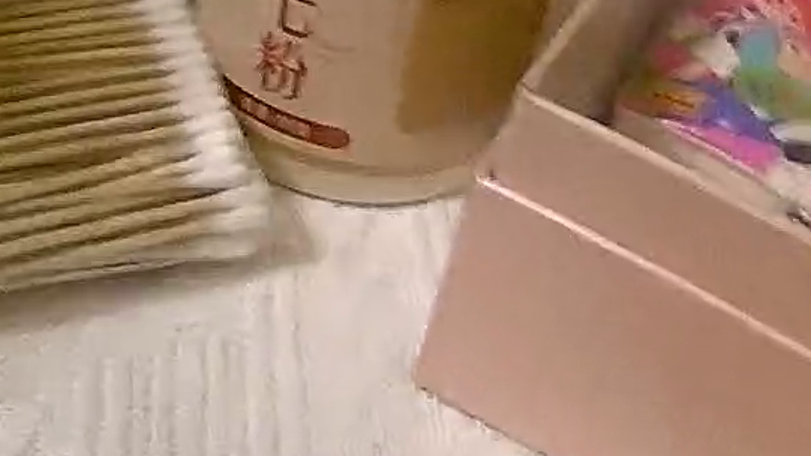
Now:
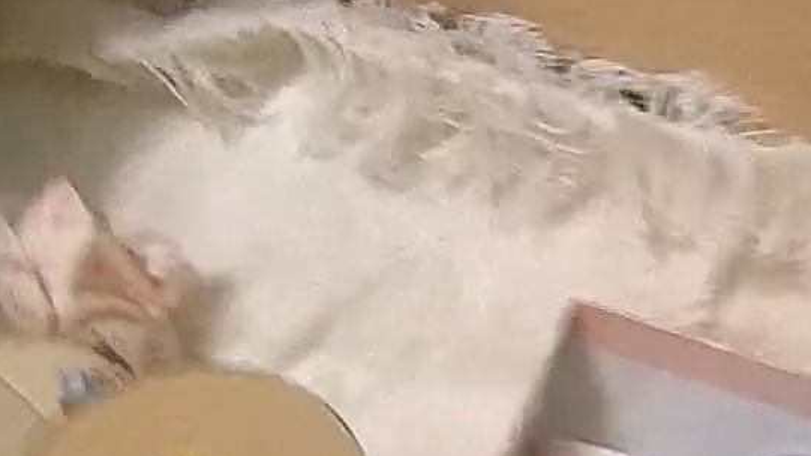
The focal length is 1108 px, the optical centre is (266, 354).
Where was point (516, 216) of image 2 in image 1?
out of view
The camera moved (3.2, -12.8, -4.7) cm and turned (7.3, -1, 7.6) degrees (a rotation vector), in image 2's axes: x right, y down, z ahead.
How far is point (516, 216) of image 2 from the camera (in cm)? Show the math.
Match in image 1: out of view, so can't triangulate
Estimated depth ≈ 35.2 cm
